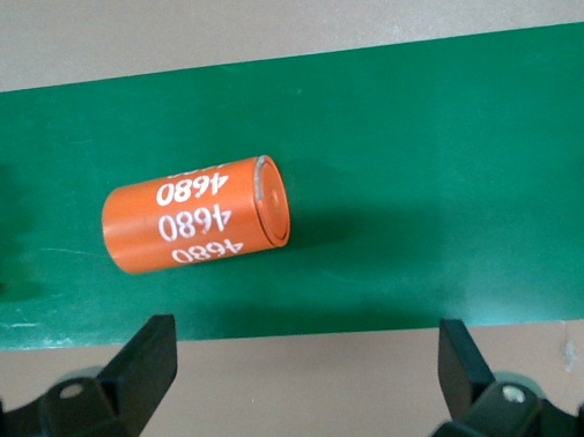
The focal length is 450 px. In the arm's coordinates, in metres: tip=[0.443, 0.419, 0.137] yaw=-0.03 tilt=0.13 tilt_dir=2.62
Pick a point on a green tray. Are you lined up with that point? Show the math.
Green tray: at (467, 173)
Where the gripper would land: (335, 272)
Error right in the image ~ 0.067 m
Error up in the image ~ 0.052 m
Image right, in the arm's axes = (cos(yaw), sin(yaw)) = (cos(-0.03), sin(-0.03)) = (1.000, -0.030)
Image up, in the arm's axes = (-sin(yaw), cos(yaw)) = (0.030, 1.000)
Move = error right * image right + error up * image up = 0.067 * (1.000, -0.030) + 0.052 * (0.030, 1.000) = (0.069, 0.050) m
Target = tip + move = (0.443, 0.419) + (0.069, 0.050) = (0.512, 0.469) m
Distance to move = sqrt(0.069**2 + 0.050**2) = 0.085 m
Lined up (within 0.02 m)? 0.085 >= 0.02, so no
